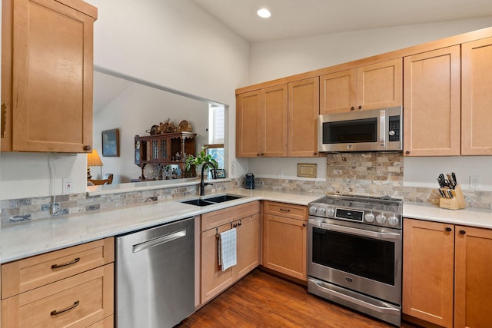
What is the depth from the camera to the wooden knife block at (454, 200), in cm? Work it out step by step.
Edges: (439, 199), (465, 199)
Physical span parallel to the image plane: about 23.3 cm
Span in the image = 465 - 439 = 26 px
Focal length: about 230 px
Distance from the camera = focal length * physical span / span in the image = 230 * 23.3 / 26 = 206.1 cm
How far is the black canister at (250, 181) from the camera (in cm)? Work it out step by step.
Edges: (249, 172), (249, 189)
Physical span parallel to the image plane: about 24.4 cm
Span in the image = 189 - 172 = 17 px
Distance from the camera = focal length * physical span / span in the image = 230 * 24.4 / 17 = 330.1 cm
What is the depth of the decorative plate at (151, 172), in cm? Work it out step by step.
Edges: (142, 171), (159, 171)
Physical span parallel to the image plane: about 23.8 cm
Span in the image = 159 - 142 = 17 px
Distance from the camera = focal length * physical span / span in the image = 230 * 23.8 / 17 = 322.0 cm
